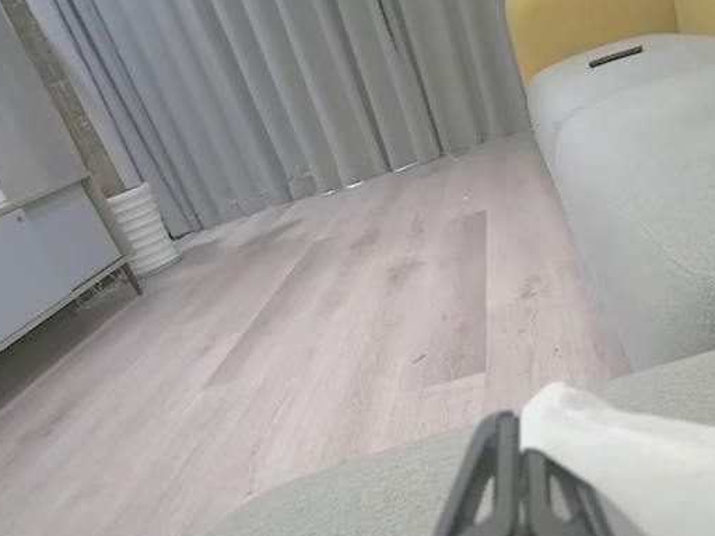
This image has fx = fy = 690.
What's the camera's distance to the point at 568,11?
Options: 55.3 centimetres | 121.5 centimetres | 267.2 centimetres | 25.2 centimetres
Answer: 267.2 centimetres
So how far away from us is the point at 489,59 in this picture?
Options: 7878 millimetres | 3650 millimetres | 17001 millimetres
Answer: 3650 millimetres
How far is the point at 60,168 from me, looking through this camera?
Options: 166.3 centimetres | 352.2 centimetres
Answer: 352.2 centimetres
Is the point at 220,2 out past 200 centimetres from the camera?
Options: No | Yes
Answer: Yes
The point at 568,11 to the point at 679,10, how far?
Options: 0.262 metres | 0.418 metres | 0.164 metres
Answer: 0.418 metres
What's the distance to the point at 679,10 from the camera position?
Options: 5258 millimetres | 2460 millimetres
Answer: 2460 millimetres
